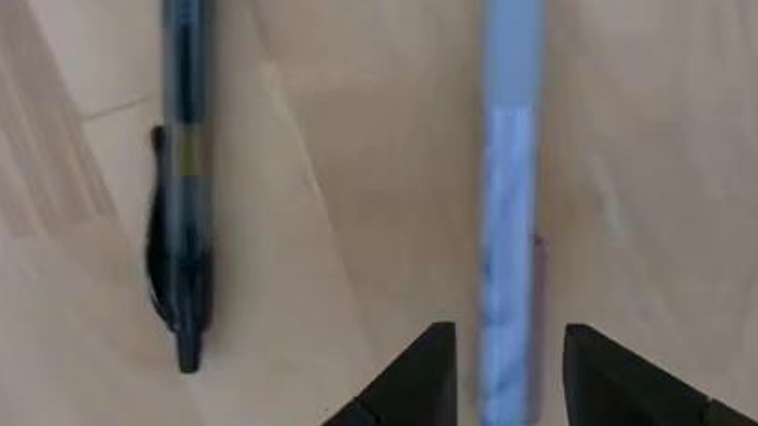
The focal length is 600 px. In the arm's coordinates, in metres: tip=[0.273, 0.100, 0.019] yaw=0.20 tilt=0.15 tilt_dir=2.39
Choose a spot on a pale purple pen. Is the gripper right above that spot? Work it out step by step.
Pale purple pen: at (506, 279)
Spot straight below the gripper: (506, 311)
Offset right in the picture: about -0.001 m
Offset up in the picture: about 0.007 m
Picture right, in the arm's axes = (cos(yaw), sin(yaw)) = (cos(0.20), sin(0.20)) = (0.980, 0.199)
Picture up, in the arm's axes = (-sin(yaw), cos(yaw)) = (-0.199, 0.980)
Move = offset right * picture right + offset up * picture up = -0.001 * (0.980, 0.199) + 0.007 * (-0.199, 0.980) = (-0.002, 0.007) m
Target = tip + move = (0.273, 0.100) + (-0.002, 0.007) = (0.271, 0.107) m
Length of the move = sqrt((-0.002)^2 + 0.007^2) = 0.007 m
Lined up (within 0.02 m)? 0.007 < 0.02, so yes
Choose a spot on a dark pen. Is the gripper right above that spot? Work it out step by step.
Dark pen: at (181, 187)
Spot straight below the gripper: (506, 311)
Offset right in the picture: about -0.069 m
Offset up in the picture: about 0.025 m
Picture right, in the arm's axes = (cos(yaw), sin(yaw)) = (cos(0.20), sin(0.20)) = (0.980, 0.199)
Picture up, in the arm's axes = (-sin(yaw), cos(yaw)) = (-0.199, 0.980)
Move = offset right * picture right + offset up * picture up = -0.069 * (0.980, 0.199) + 0.025 * (-0.199, 0.980) = (-0.073, 0.011) m
Target = tip + move = (0.273, 0.100) + (-0.073, 0.011) = (0.200, 0.111) m
Length of the move = sqrt((-0.073)^2 + 0.011^2) = 0.074 m
Lined up (within 0.02 m)? 0.074 >= 0.02, so no
